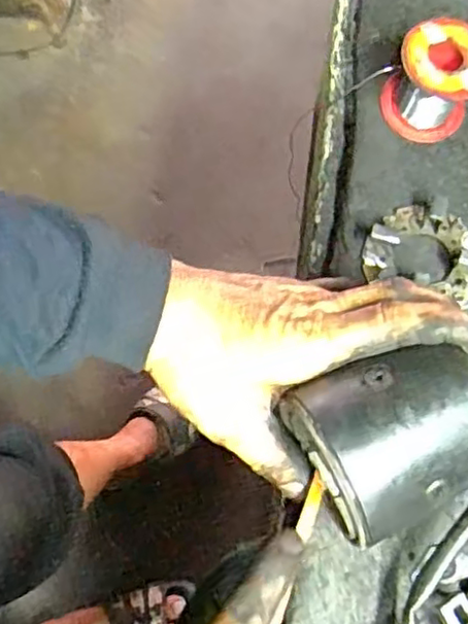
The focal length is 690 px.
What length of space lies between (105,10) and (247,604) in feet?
4.399

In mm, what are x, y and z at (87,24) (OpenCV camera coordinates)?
(-297, -584, 1379)

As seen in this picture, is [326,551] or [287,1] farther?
[287,1]

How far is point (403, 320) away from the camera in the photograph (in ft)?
1.027

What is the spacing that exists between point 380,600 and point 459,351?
0.449ft

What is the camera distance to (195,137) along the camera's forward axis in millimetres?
1365

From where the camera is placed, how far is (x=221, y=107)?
1.375 meters

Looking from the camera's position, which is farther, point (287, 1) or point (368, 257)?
point (287, 1)

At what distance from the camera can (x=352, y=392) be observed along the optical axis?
0.313 m

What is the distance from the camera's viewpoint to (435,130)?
426 mm

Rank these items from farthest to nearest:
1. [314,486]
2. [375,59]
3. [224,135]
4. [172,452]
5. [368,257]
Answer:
[224,135] > [172,452] > [375,59] > [368,257] > [314,486]

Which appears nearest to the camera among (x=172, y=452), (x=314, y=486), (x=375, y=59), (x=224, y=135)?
(x=314, y=486)

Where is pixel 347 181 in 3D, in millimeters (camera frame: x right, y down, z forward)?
(72, -82, 425)

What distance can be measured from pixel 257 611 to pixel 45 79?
4.284 ft

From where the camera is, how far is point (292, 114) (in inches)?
52.31

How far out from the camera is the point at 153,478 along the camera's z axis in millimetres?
1076

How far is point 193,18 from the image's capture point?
1.426 meters

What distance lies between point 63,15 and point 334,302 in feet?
4.035

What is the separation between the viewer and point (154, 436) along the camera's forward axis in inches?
41.98

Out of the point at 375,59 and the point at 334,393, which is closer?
the point at 334,393

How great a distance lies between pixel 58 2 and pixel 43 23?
63 mm

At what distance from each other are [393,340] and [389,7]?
261 mm

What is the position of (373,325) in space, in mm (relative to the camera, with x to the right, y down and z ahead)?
(65, 6, 316)
